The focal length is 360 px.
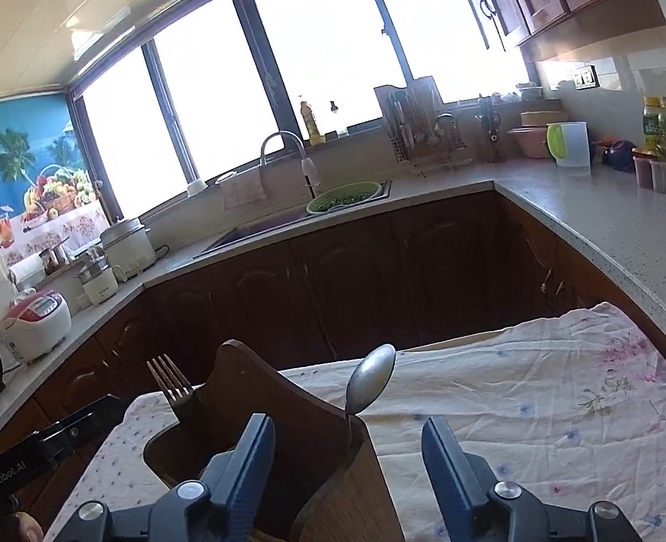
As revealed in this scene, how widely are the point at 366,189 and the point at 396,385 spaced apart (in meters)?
1.109

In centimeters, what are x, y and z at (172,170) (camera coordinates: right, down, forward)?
(-97.9, -65.0, 198.9)

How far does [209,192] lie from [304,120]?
2.086ft

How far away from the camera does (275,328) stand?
54.58 inches

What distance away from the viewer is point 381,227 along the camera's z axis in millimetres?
1159

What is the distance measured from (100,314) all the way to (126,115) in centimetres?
144.0

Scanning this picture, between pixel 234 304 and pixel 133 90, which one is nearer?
pixel 234 304

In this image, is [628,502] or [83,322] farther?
[83,322]

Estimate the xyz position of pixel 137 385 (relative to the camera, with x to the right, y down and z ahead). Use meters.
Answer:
(-0.797, 0.426, 1.222)

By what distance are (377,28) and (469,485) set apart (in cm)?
197.5

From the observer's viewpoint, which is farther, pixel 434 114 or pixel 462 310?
pixel 434 114

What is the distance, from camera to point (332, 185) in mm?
1645

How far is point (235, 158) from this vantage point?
6.303 feet

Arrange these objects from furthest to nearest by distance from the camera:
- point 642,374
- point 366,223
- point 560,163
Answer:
1. point 366,223
2. point 560,163
3. point 642,374

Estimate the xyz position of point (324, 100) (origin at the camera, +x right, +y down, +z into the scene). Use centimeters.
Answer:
(-4.7, -85.8, 164.1)

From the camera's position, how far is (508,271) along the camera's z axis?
42.66 inches

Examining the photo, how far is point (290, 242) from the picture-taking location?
1.236 metres

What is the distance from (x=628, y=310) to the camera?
34.1 centimetres

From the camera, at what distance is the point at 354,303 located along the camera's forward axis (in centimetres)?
128.2

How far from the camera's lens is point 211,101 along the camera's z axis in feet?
5.955

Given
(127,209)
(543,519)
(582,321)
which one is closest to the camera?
(543,519)

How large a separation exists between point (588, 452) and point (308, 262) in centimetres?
109.8

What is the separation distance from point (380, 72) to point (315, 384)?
1680mm
